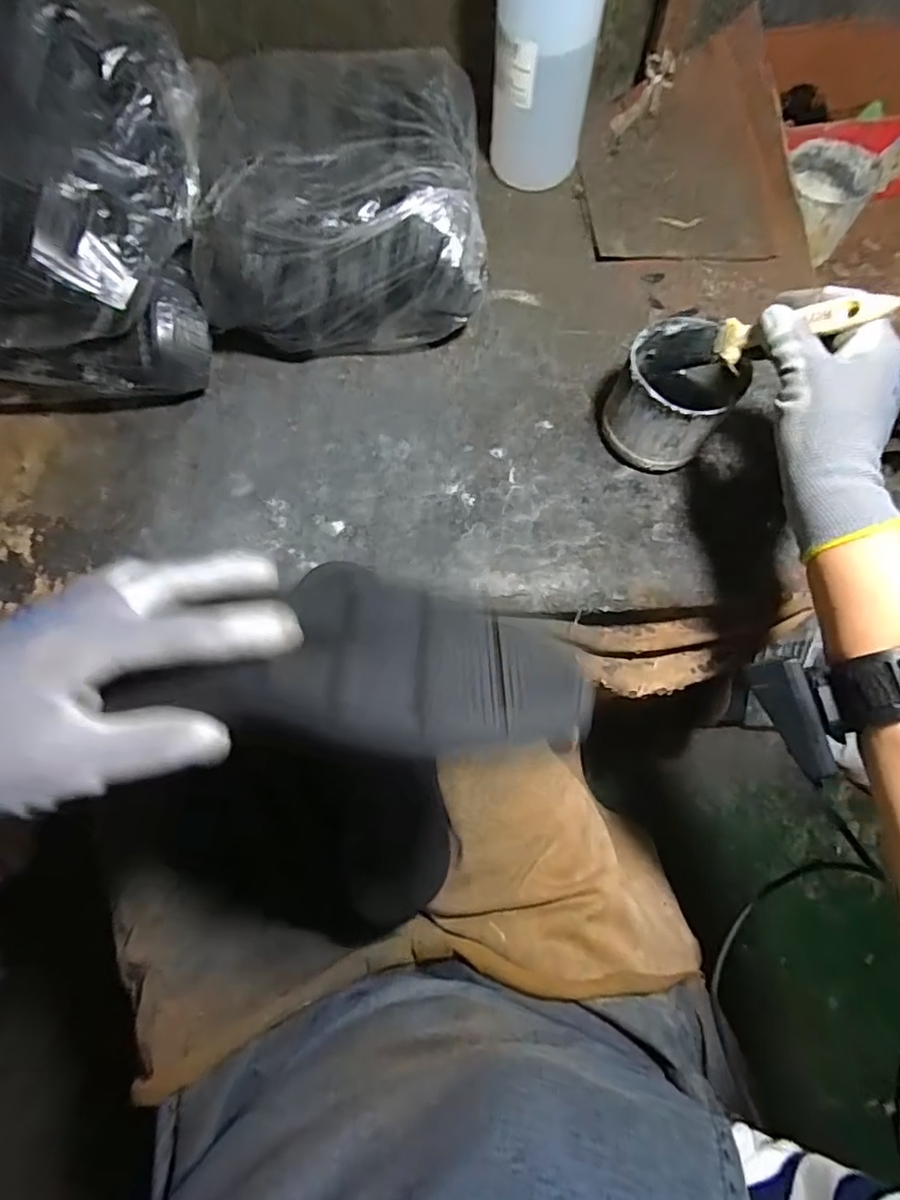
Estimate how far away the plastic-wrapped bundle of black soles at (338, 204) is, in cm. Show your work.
Endpoints: (334, 51), (334, 356)
Real span ≈ 27.5 cm
Span in pixels = 356 - 51 = 305 px
Focal length ≈ 560 px
Distance from the camera = focal length · real span / span in pixels = 560 · 27.5 / 305 = 50.5 cm
